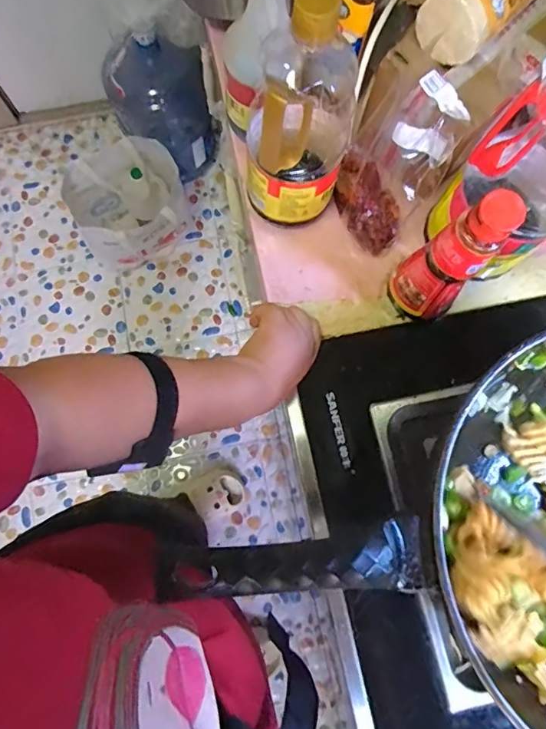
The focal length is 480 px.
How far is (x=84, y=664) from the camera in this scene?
0.229 metres

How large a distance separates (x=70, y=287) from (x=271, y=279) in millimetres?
982

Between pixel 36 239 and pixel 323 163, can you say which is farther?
pixel 36 239

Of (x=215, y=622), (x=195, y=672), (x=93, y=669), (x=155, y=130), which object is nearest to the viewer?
(x=93, y=669)

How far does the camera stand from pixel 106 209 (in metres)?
1.258

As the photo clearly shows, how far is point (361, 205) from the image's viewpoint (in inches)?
20.53

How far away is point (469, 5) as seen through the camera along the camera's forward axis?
1.294 ft

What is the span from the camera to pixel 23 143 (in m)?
1.397

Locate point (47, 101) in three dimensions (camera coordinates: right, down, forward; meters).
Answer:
(-0.762, -0.894, 1.513)

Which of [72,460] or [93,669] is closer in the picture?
[93,669]

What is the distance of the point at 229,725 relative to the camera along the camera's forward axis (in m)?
0.336

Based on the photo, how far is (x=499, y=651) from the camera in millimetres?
397

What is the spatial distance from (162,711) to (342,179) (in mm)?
487

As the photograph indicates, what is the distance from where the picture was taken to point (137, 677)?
242 mm

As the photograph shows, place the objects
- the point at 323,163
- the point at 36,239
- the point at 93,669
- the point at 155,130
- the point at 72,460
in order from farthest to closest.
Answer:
the point at 36,239
the point at 155,130
the point at 323,163
the point at 72,460
the point at 93,669

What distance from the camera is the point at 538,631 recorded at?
1.353 feet

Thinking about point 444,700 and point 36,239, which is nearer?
point 444,700

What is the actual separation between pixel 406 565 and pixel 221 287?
109.2 cm

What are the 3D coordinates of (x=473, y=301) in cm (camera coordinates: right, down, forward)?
(22.7, -7.6, 55.2)

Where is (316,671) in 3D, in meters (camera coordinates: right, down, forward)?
(0.099, 0.706, 1.218)

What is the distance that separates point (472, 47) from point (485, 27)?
0.017 meters

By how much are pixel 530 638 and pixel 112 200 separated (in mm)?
1230

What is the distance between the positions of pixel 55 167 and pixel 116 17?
458mm
